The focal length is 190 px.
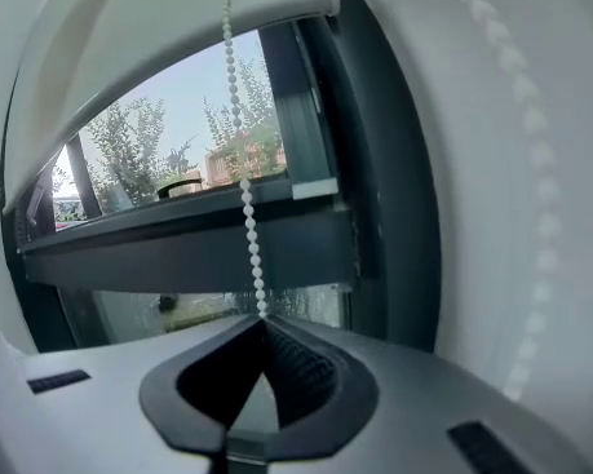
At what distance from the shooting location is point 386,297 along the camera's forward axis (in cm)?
10.9

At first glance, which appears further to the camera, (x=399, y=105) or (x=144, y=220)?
(x=144, y=220)

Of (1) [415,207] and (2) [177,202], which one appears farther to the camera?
(2) [177,202]

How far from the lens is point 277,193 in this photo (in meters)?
0.139

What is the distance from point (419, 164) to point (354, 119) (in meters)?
0.045

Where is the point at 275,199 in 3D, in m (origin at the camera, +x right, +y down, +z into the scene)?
(-0.015, -0.027, 0.139)

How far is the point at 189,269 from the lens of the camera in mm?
169

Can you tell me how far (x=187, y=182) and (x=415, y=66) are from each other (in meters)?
0.423

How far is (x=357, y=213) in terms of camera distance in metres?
0.145

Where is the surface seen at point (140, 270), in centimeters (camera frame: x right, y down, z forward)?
(-17.1, 4.1, 17.4)

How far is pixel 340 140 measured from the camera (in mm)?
133

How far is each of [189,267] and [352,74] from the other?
0.200 meters

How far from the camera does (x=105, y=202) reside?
40.6cm

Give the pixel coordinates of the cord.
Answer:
[246, 202]

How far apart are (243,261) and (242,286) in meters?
0.023

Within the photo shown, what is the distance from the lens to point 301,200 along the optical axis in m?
0.155

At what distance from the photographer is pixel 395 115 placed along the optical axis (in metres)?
0.091
